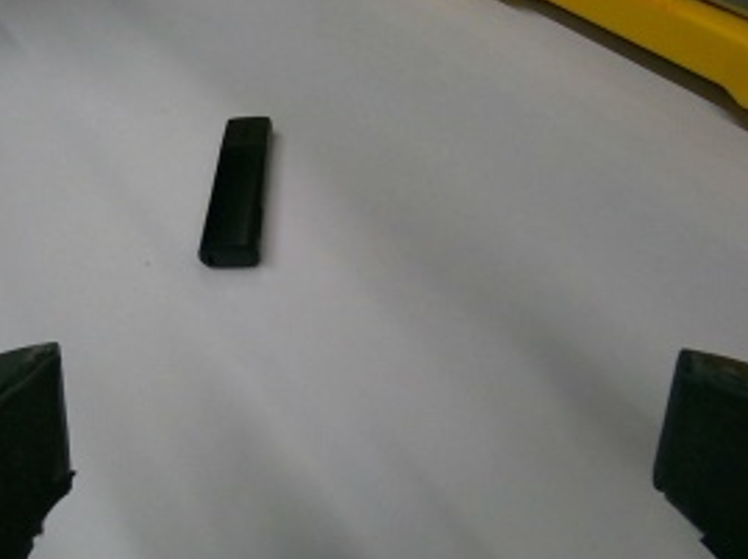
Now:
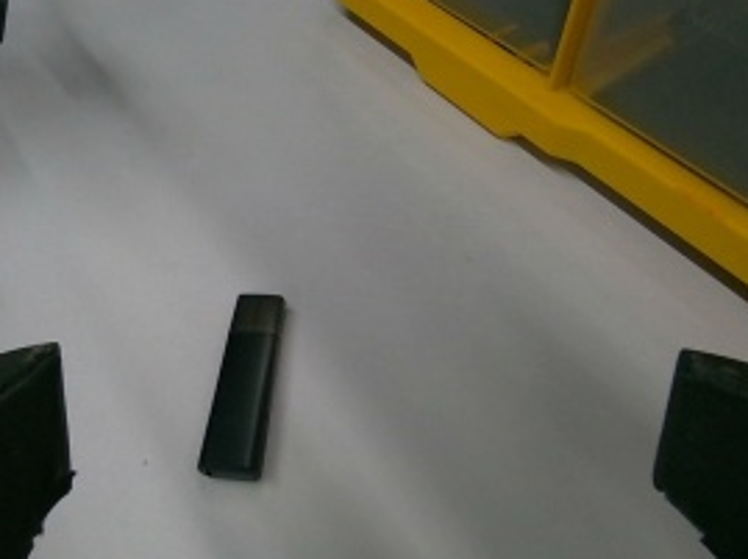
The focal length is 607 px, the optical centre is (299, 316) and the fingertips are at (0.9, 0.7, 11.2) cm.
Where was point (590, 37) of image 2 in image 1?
out of view
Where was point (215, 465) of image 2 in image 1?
[215, 246]
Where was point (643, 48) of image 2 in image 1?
out of view
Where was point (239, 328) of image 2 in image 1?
[230, 144]
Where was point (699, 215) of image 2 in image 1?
[654, 13]
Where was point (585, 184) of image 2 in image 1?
[548, 19]
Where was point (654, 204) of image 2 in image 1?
[611, 15]
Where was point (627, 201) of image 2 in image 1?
[586, 22]
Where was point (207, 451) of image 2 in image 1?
[207, 240]
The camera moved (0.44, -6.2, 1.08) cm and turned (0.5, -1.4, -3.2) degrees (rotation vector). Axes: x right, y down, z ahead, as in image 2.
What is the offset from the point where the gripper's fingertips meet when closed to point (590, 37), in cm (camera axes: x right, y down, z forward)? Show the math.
Same point in image 1: out of view, so can't triangulate
Depth ≈ 20.3 cm
Right of the camera ≈ 9.9 cm
Down from the camera ≈ -9.4 cm
From the fingertips = (right, down, depth) - fingertips = (9.9, -9.4, 20.3) - (0.9, 0.7, 11.2) = (9.0, -10.1, 9.1) cm
Between the fingers? no
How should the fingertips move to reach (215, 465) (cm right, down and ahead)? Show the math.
Same point in image 1: (215, 246)
Lens distortion: small
Corrected for the turn = (215, 246) rotated by (-0.5, 1.4, 3.2) degrees = (234, 247)
Disparity in y = 247 - 465 = -218 px
Pixels from centre = 247 - 316 = -69 px
Depth = (focal length * move down - pixels from centre * move ahead) / disparity = (607 * (-6.2) - (-69) * 1.08) / (-218) = (-3763.4 - (-74.52)) / (-218) = -3688.88 / (-218) = 16.9 cm
Right of the camera = (x - centre x) * depth / focal length = (215 - 299) * 16.9 / 607 = -2.3 cm
Down from the camera = (y - centre y) * depth / focal length = (465 - 316) * 16.9 / 607 = 4.1 cm
From the fingertips = (right, down, depth) - fingertips = (-2.3, 4.1, 16.9) - (0.9, 0.7, 11.2) = (-3.2, 3.4, 5.7) cm
Between the fingers? no
